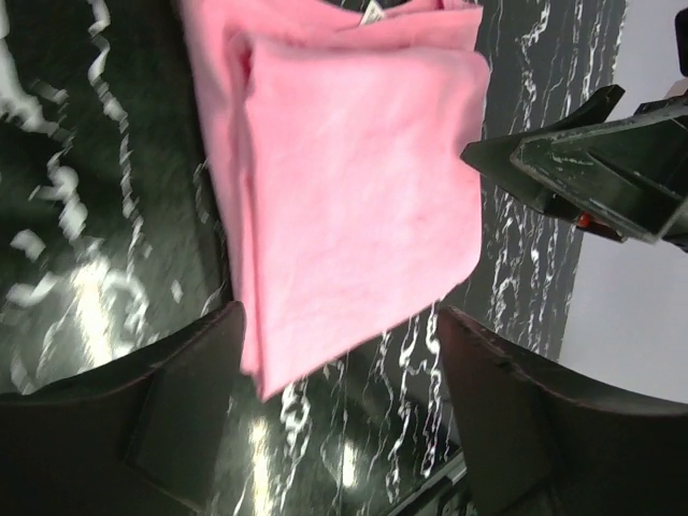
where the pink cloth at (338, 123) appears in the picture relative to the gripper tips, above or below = above
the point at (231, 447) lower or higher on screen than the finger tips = lower
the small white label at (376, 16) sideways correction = 0.02 m to the right
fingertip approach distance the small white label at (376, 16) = 0.21 m
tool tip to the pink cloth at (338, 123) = 0.13 m
